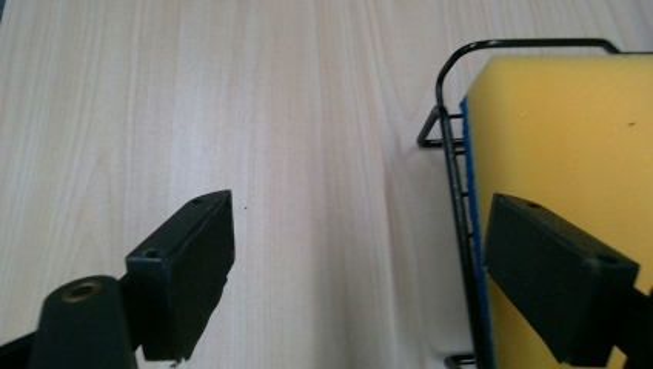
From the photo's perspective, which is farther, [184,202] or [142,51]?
[142,51]

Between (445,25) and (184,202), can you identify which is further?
(445,25)

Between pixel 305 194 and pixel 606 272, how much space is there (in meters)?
0.130

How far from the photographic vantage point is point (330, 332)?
0.510 feet

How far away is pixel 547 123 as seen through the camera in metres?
0.116

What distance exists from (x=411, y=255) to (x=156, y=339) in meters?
0.130

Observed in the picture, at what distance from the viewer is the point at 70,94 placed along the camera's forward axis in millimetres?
188

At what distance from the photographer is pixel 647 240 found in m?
0.105

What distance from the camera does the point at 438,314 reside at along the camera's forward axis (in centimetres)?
15.7

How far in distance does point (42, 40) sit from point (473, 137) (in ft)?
0.805

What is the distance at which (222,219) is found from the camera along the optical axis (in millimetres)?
74

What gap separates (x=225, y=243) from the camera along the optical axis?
74mm

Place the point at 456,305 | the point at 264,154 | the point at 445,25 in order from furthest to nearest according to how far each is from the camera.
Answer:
the point at 445,25, the point at 264,154, the point at 456,305

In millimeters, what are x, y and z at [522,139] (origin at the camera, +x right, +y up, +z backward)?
(69, 16, -116)

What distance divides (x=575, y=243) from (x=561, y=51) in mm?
183

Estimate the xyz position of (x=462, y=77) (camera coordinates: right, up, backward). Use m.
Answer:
(0.078, 0.061, -0.191)

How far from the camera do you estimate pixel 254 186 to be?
17.4 cm

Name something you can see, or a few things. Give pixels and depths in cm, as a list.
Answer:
- yellow sponge (569, 177): 10.8 cm
